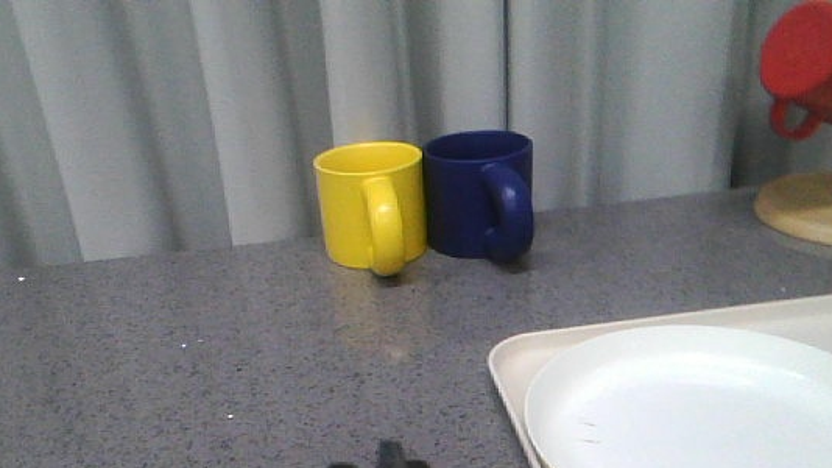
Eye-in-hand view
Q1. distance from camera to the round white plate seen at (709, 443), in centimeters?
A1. About 38.4cm

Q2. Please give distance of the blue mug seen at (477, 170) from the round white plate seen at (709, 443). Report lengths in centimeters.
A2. About 27.8cm

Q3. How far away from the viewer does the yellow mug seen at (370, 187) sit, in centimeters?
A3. About 57.1cm

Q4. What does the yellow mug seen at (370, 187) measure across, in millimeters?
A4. About 82mm

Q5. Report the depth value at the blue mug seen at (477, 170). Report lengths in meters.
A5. About 0.576m

